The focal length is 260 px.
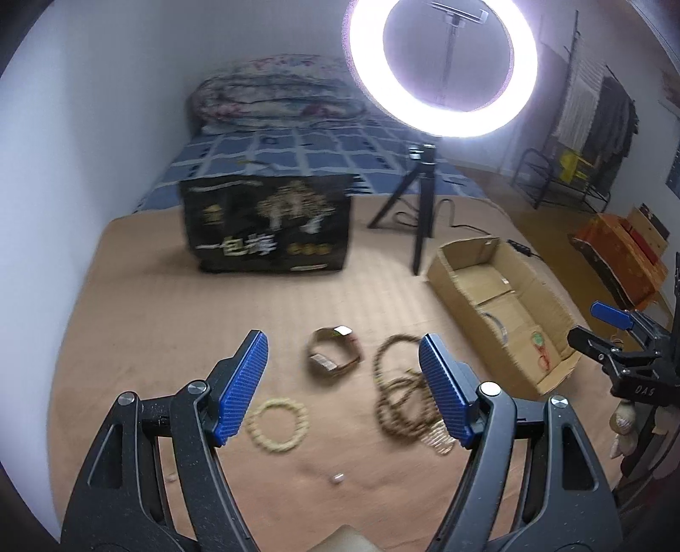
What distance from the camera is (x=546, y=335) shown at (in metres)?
0.330

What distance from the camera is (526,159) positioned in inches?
64.28

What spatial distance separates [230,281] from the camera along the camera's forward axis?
14.26 inches

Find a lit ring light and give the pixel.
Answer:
(442, 68)

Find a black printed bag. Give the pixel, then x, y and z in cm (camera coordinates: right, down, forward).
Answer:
(266,221), at (-10.0, -6.3, 33.7)

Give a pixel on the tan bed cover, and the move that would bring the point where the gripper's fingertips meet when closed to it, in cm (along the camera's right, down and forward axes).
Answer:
(170, 331), offset (-22.5, 4.9, 15.7)

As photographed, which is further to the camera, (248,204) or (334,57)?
(334,57)

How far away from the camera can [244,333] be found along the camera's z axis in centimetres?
30.6

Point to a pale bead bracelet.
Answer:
(277,426)

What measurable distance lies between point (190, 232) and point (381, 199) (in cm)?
40.4

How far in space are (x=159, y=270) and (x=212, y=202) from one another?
6.42 inches

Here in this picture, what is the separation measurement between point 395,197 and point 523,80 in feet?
0.970

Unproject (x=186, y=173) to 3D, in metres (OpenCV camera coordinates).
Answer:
(-0.452, -0.278, 0.639)

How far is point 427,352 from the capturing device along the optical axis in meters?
0.107

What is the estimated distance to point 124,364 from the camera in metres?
0.236

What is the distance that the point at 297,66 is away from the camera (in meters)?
0.763

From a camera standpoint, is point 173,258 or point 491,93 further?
point 173,258

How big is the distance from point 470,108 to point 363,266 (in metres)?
0.291

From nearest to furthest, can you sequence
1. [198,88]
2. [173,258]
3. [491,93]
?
[491,93] → [173,258] → [198,88]

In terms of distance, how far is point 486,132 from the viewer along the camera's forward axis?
29.7 cm

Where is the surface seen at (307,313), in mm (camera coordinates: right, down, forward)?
(-44, 59, 340)
